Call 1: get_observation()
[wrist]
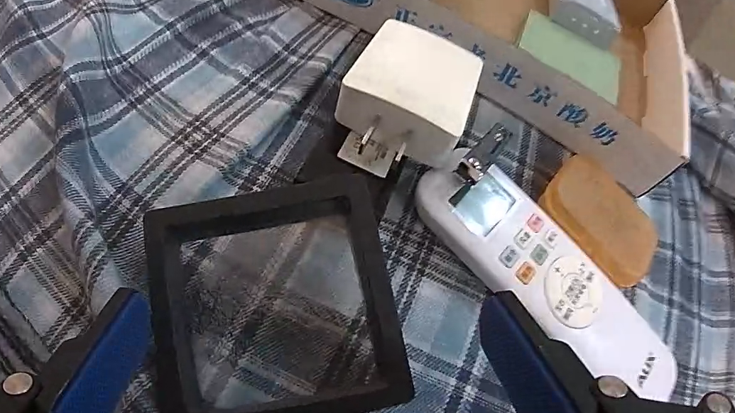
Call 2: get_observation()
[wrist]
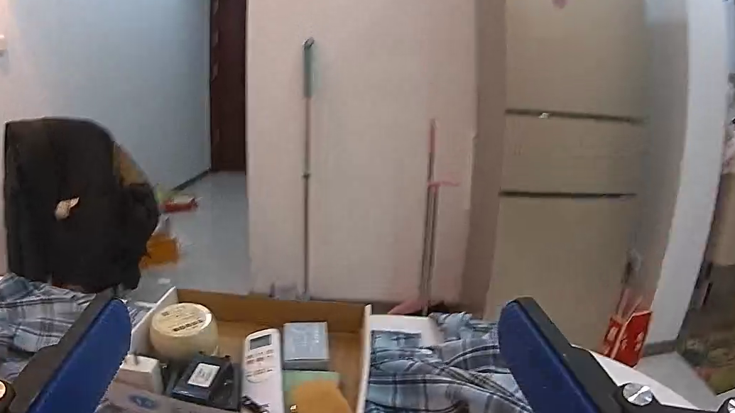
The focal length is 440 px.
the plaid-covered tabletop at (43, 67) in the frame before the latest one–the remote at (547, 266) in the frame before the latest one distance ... 9.7 in
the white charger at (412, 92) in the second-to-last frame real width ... 1.8 in
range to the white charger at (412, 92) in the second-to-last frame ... 5.9 in
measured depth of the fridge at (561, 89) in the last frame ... 45.2 in
